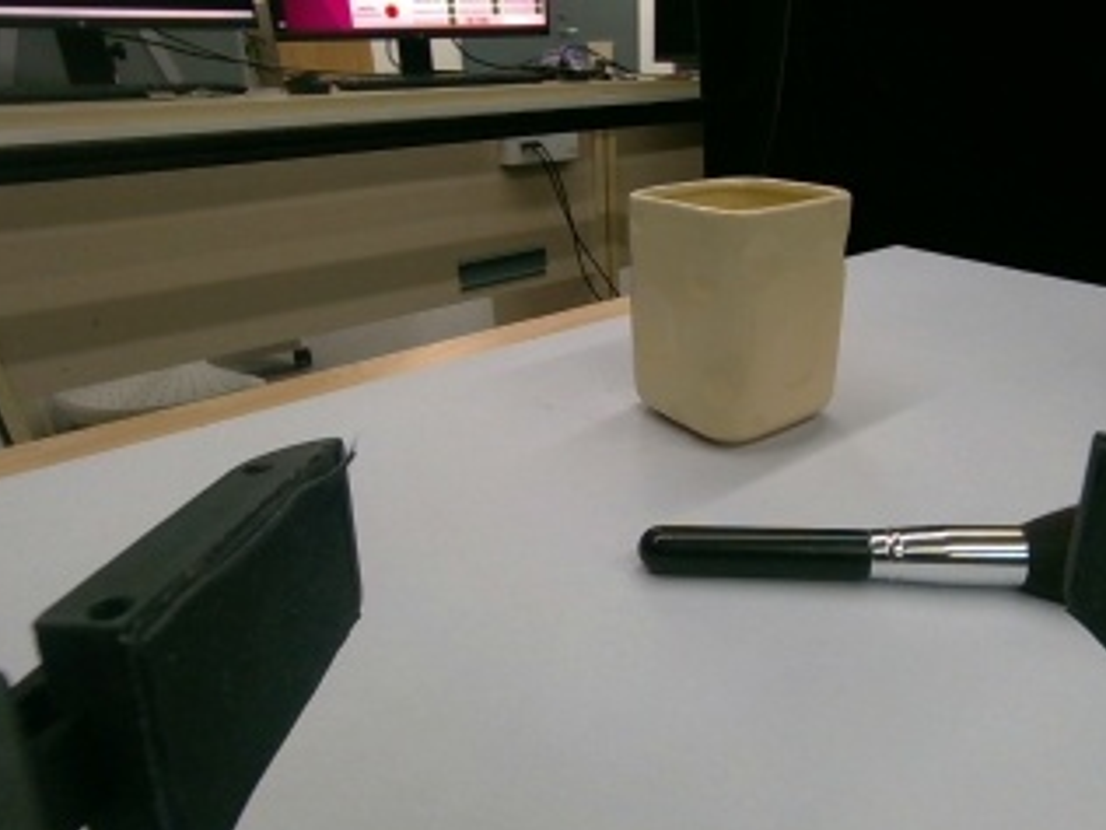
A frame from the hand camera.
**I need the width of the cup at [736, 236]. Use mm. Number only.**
98

